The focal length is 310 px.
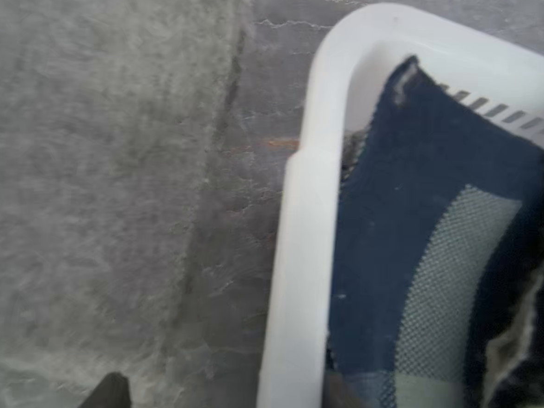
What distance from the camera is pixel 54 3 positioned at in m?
0.131

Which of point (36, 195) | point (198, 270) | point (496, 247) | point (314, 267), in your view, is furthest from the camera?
point (198, 270)

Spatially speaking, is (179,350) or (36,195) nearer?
(36,195)

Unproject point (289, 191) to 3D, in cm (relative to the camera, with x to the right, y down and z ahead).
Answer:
(0.4, -0.4, 9.6)

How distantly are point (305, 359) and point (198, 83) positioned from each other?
122mm

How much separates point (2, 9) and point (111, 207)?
99 millimetres

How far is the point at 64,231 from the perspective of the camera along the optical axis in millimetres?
121

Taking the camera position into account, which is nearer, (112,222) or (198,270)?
(112,222)

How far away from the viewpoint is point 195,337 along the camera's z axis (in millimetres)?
171

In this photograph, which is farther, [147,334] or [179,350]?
[179,350]

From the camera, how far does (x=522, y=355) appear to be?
0.134 meters

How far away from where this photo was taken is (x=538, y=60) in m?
0.151

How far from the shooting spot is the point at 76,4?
13.3 cm

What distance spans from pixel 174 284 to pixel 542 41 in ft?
1.343

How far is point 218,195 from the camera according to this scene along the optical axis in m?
0.192

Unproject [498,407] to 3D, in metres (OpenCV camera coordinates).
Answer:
(0.081, 0.071, 0.131)

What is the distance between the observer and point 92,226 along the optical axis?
4.98 inches

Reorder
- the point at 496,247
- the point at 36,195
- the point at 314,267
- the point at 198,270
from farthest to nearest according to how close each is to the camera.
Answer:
1. the point at 198,270
2. the point at 496,247
3. the point at 36,195
4. the point at 314,267

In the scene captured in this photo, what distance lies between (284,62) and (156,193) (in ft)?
0.461

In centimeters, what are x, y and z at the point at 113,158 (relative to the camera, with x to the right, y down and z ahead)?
(-7.5, -2.0, 13.6)

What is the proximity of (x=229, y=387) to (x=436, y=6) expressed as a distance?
1.093 feet

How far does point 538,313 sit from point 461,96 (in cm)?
8.4

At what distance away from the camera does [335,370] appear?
0.115m
